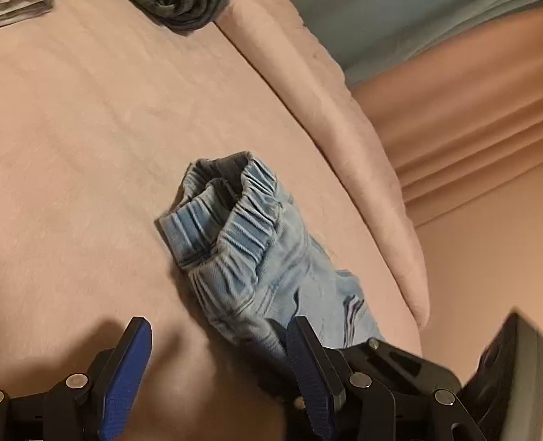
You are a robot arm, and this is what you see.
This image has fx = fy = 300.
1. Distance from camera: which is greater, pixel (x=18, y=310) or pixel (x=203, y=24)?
Pixel (x=203, y=24) is further.
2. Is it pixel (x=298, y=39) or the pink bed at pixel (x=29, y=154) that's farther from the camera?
Pixel (x=298, y=39) is more distant.
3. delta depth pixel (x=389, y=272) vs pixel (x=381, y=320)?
Estimated 27 centimetres.
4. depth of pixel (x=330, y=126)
Roughly 65 centimetres.
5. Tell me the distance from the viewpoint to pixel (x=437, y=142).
Roughly 137 centimetres.
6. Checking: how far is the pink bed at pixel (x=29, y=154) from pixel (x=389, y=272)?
Somewhere around 90 centimetres.
